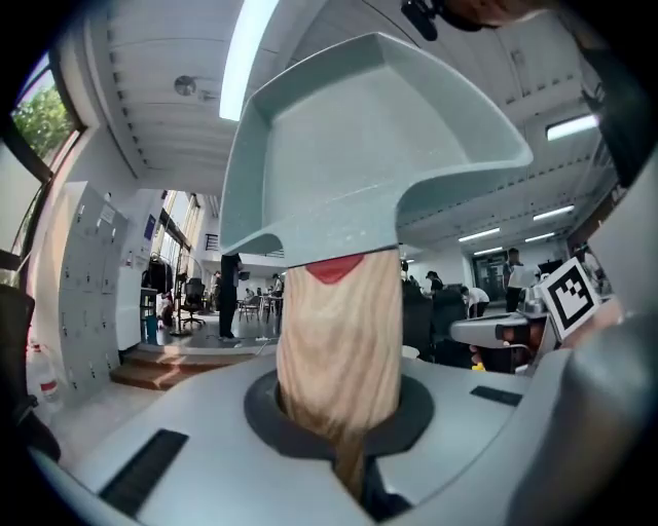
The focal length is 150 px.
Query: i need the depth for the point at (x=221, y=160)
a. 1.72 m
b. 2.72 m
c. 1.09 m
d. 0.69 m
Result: a
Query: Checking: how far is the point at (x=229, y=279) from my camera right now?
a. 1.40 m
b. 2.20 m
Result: b
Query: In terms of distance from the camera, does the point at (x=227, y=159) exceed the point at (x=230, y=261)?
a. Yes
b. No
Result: b
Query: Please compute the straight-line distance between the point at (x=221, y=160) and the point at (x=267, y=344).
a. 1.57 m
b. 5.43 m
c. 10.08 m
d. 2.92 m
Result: d
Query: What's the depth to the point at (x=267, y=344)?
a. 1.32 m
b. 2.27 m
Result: b
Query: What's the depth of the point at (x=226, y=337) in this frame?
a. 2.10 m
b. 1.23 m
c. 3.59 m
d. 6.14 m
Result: a
